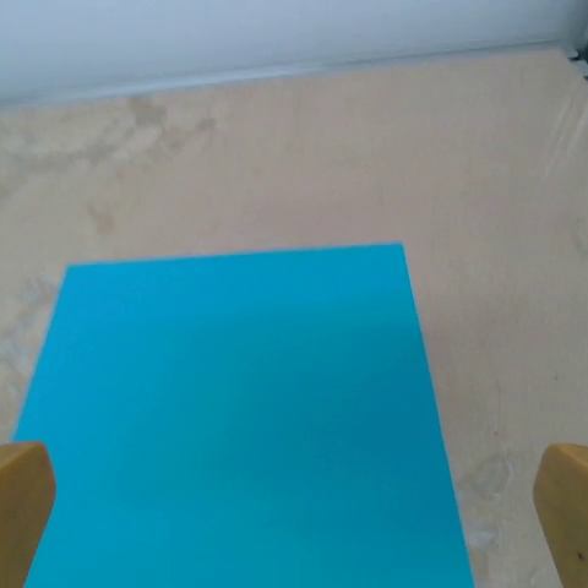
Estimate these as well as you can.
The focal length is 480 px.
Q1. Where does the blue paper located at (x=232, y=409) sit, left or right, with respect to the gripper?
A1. left

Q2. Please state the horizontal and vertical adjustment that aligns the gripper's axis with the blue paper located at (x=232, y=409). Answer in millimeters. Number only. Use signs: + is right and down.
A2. (-29, 76)

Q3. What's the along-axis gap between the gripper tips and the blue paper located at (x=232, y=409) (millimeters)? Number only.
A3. 104

